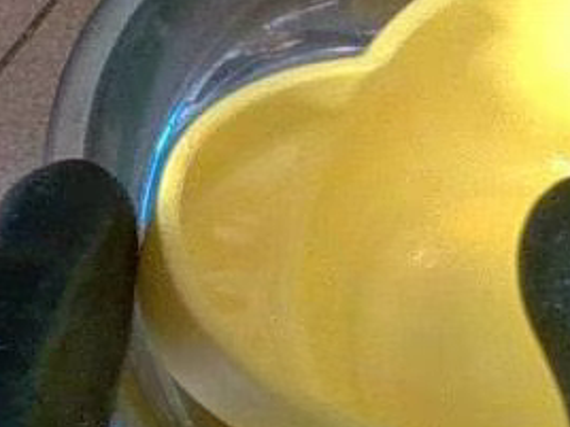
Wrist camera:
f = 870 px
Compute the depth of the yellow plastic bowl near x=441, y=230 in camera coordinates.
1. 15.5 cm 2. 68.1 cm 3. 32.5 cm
1
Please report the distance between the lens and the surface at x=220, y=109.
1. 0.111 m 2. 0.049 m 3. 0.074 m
1
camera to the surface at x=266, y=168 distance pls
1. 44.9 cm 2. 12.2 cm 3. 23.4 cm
2
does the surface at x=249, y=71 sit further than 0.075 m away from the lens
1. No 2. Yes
2
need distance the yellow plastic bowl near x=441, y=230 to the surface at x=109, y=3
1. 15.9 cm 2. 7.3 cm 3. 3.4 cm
2
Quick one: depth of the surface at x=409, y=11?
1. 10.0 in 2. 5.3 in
2
